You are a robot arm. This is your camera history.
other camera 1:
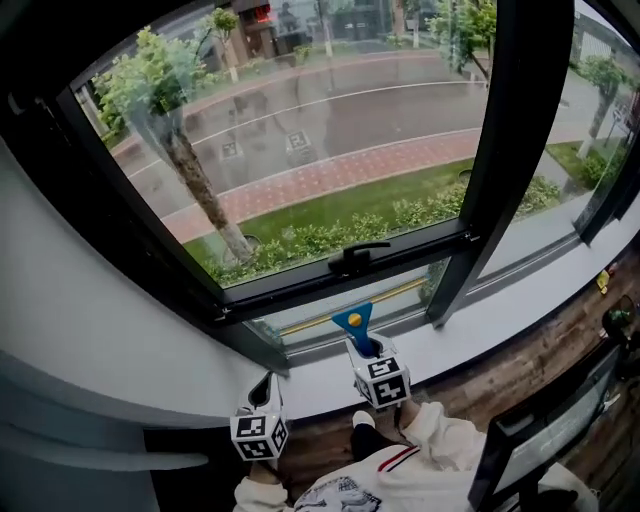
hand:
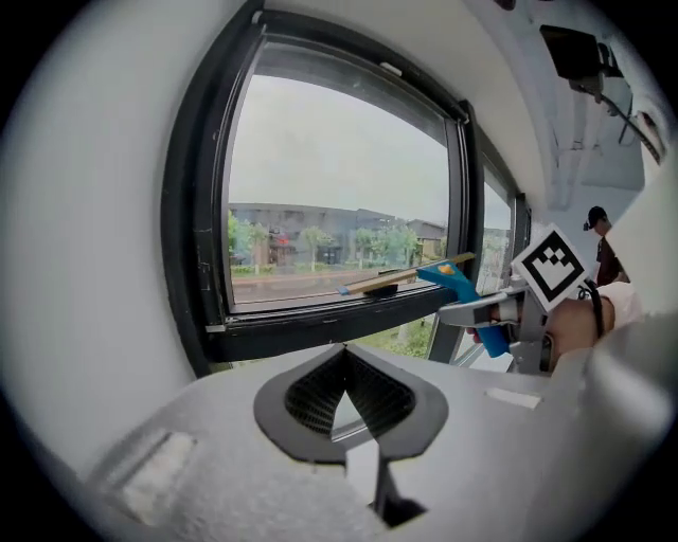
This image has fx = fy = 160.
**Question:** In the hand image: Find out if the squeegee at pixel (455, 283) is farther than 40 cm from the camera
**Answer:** No.

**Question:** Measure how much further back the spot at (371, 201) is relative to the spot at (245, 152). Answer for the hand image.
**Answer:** 15.5 cm.

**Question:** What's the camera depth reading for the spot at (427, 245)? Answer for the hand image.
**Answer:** 54.8 cm.

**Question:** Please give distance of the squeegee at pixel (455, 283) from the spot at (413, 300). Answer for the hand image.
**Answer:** 27.5 cm.

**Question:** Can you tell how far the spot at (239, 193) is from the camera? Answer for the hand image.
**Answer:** 27.1 cm.

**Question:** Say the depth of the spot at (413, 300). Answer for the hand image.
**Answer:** 46.0 cm.

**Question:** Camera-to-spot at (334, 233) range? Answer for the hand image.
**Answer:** 38.2 cm.

